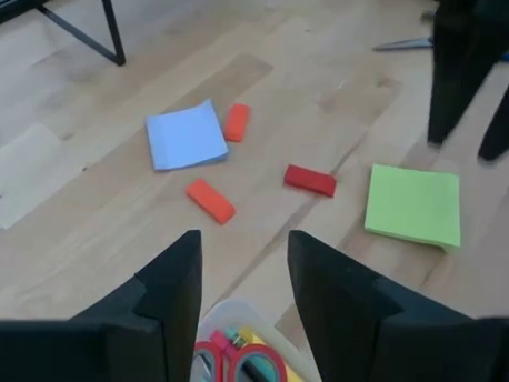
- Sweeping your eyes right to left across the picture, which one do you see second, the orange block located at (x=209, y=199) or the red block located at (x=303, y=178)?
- the orange block
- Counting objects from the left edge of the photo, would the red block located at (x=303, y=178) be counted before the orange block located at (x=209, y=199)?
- no
